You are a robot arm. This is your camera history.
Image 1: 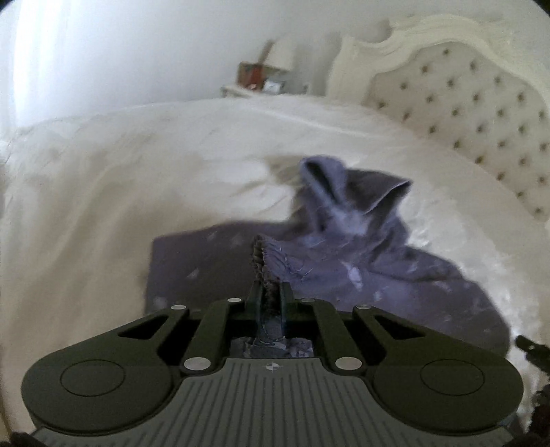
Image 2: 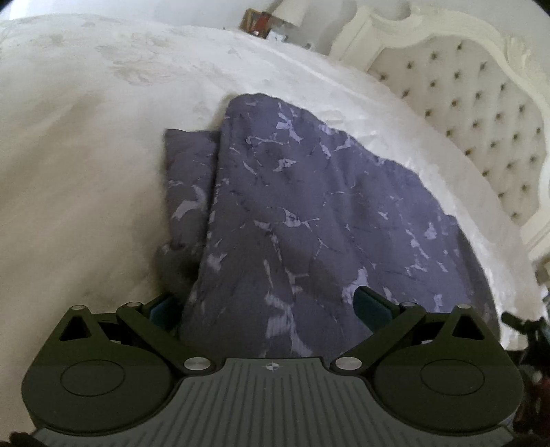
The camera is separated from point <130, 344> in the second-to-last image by 64 mm.
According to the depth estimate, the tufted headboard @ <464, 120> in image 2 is 994 mm from the camera.
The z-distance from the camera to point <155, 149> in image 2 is 190 mm.
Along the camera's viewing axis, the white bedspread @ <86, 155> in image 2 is 154 mm out.
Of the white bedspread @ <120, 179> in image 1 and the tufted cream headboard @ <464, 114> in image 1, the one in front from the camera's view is the white bedspread.
